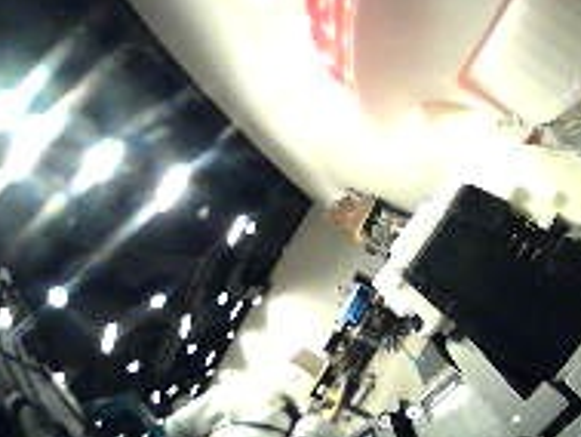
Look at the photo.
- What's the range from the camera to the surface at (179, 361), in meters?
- Approximately 5.343 m.
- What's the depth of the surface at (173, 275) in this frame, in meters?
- Approximately 4.337 m.
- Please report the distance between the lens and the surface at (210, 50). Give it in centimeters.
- Approximately 167.6 cm.
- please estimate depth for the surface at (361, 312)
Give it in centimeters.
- Approximately 506.3 cm.
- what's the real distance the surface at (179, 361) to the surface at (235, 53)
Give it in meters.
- Approximately 6.612 m.
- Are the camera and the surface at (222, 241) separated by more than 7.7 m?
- No.
